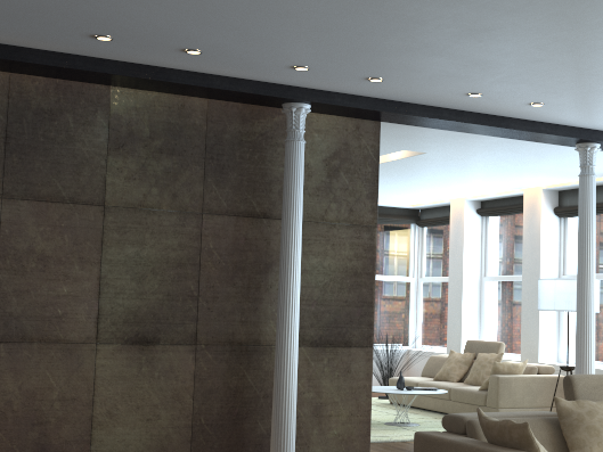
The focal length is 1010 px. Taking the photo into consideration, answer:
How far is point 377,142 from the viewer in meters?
8.51

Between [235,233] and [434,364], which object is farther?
[434,364]

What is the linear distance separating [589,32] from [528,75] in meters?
1.16

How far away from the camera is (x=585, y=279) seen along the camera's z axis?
29.6 feet

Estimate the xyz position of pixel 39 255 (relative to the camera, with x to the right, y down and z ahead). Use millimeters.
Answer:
(-1855, 209, 7304)

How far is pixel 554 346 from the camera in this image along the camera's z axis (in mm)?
13389

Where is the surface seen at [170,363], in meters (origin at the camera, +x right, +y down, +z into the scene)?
(-0.98, 1.03, 7.66)

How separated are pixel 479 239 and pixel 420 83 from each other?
8.04 meters

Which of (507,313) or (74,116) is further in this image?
(507,313)

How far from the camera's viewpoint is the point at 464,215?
1510 cm

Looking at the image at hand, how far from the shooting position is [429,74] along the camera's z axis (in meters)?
7.15

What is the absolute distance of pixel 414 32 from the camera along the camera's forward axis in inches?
239

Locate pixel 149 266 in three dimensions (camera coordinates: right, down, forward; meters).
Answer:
(-1.13, 0.31, 7.63)

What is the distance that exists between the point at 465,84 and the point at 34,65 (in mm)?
3059

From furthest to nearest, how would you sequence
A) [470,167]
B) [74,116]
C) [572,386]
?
[470,167] > [74,116] > [572,386]

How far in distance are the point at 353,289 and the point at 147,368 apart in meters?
1.82

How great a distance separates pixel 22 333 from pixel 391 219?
9966mm

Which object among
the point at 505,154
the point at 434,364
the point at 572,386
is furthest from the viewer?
the point at 434,364

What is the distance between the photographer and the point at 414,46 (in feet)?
21.0

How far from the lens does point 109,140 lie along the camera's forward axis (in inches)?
298

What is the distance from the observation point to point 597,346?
12719 millimetres

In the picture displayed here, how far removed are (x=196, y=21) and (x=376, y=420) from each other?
22.5ft

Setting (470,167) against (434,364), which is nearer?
(470,167)
